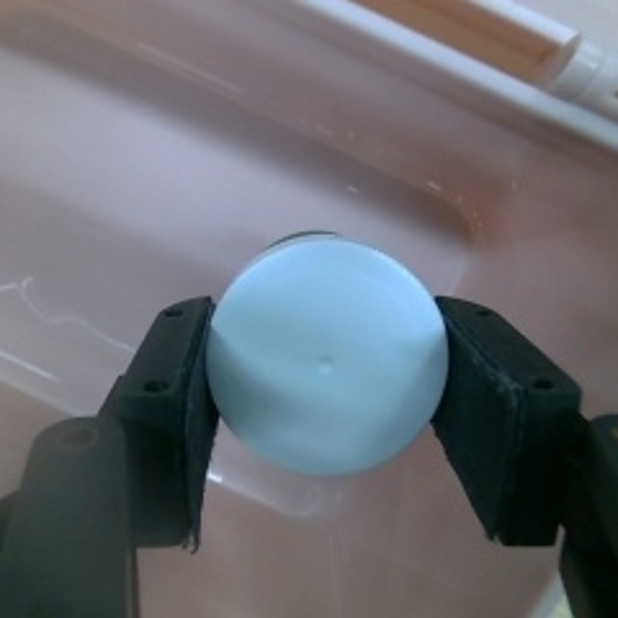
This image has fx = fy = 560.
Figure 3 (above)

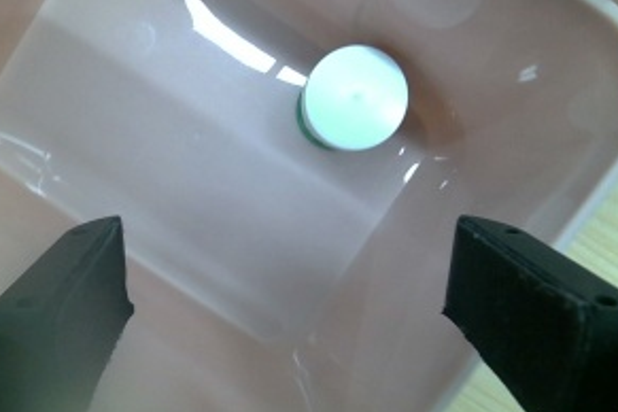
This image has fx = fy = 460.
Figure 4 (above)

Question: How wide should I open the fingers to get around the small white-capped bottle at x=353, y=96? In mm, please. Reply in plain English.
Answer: A gripper closing on the small white-capped bottle at x=353, y=96 needs an opening of about 41 mm.

